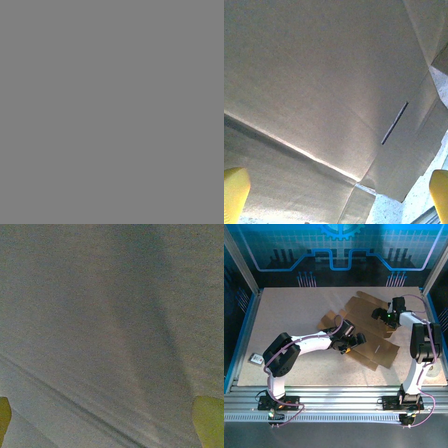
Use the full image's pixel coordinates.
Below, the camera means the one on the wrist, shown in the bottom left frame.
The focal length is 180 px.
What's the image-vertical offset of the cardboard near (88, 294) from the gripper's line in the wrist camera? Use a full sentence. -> Looking through the wrist camera, the vertical separation between the gripper's forward line and the cardboard near (88, 294) is 0.039 m up.
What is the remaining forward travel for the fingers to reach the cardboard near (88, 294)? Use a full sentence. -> Along where the gripper points, the separation between its tips and the cardboard near (88, 294) is 0.078 m.
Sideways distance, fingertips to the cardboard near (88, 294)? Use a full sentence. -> The sideways correction needed to align the end effector with the cardboard near (88, 294) is 0.009 m to the left.
